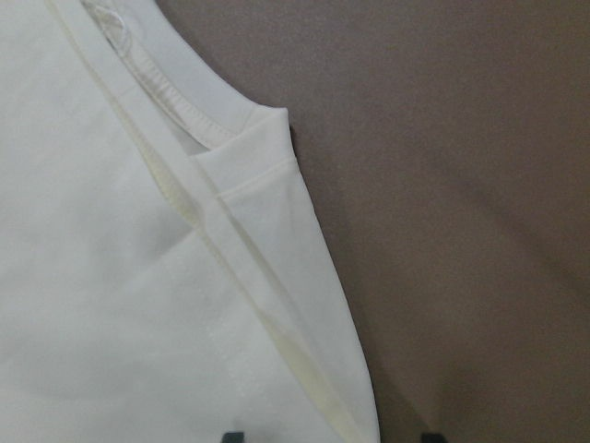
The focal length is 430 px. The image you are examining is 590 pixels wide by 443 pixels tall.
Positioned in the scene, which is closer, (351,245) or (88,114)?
(351,245)

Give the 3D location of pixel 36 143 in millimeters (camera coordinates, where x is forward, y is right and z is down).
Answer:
(199, -122, -36)

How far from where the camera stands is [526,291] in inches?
6.22

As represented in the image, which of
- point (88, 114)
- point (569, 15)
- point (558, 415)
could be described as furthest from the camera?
point (88, 114)

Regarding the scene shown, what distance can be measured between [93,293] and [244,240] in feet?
0.233

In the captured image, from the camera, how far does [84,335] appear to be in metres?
0.182

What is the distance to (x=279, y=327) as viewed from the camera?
167 mm

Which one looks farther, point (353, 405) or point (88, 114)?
point (88, 114)

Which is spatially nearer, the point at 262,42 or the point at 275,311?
the point at 275,311

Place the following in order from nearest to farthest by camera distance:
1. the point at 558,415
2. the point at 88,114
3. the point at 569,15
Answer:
the point at 558,415, the point at 569,15, the point at 88,114

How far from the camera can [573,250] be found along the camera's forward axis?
15.8 cm

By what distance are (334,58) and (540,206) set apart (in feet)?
0.339

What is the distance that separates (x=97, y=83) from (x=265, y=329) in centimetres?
13.7

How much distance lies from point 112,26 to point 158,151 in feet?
0.225

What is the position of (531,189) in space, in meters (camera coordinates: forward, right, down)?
(0.164, 0.090, -0.012)

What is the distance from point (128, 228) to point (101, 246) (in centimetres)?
1.5

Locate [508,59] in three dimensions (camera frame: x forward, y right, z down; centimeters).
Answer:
(17.4, 8.7, -6.5)

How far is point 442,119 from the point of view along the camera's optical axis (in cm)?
17.4

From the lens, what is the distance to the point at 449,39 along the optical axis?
179mm

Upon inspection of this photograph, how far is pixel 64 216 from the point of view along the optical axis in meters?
0.190

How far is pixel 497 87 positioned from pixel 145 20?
15.8 centimetres

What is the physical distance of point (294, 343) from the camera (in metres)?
0.164

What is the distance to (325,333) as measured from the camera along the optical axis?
16.2 centimetres
